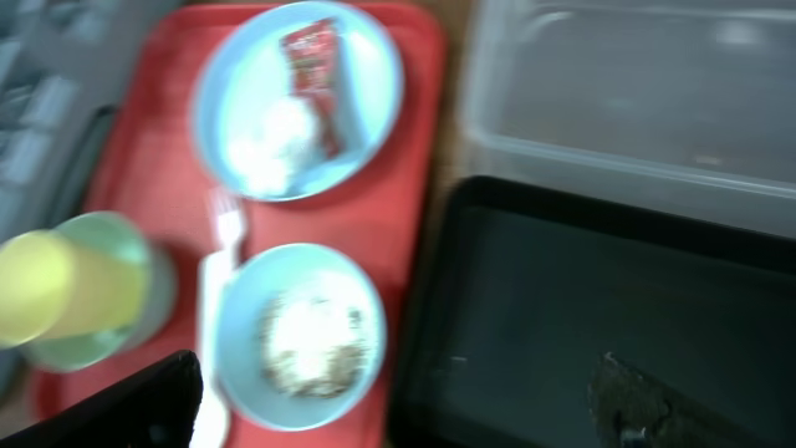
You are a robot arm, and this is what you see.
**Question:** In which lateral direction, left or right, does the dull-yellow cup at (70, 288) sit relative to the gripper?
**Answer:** Left, judging by the image.

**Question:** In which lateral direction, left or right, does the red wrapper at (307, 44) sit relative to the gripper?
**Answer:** Left, judging by the image.

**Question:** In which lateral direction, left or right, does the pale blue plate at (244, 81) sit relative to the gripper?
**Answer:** Left, judging by the image.

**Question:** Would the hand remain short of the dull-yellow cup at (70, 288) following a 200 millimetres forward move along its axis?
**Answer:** No

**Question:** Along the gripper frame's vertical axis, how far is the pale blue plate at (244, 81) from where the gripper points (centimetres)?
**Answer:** For the arm to point straight at the pale blue plate at (244, 81), its up/down shift in the gripper frame is 3.6 centimetres up.

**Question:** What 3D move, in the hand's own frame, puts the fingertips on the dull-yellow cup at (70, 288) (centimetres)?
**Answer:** Move 21.2 centimetres left, 7.5 centimetres down and 14.6 centimetres forward.

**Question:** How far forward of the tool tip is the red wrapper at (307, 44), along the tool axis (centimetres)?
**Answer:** Approx. 31.8 centimetres.

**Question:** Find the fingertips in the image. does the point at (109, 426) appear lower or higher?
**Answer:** In the image, the point at (109, 426) appears lower than the fingertips.

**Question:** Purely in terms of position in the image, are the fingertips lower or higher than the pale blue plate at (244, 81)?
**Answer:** In the image, the fingertips appear lower than the pale blue plate at (244, 81).

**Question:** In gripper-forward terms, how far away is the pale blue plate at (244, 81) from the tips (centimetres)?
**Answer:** Looks like 32.0 centimetres.

